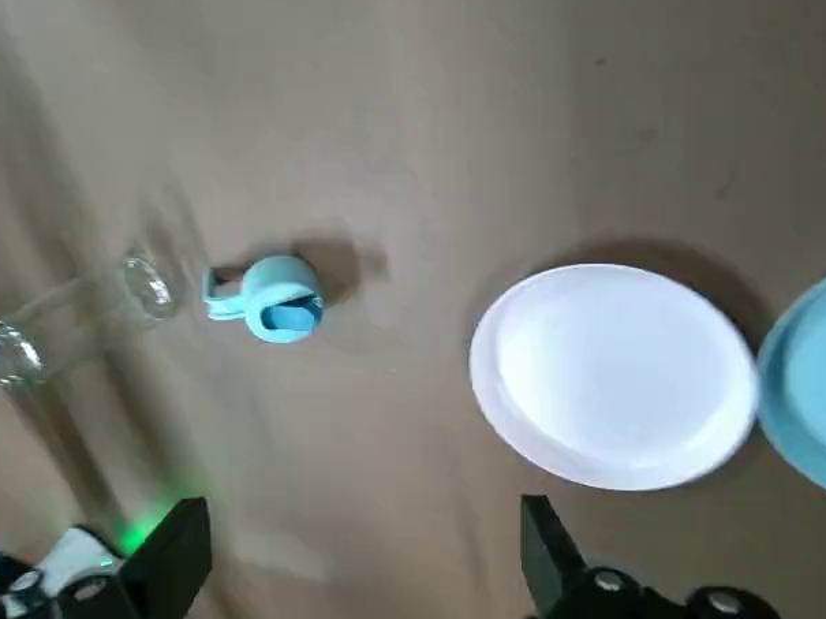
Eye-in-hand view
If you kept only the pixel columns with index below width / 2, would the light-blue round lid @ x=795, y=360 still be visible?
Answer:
no
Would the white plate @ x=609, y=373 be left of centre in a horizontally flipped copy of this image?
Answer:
yes
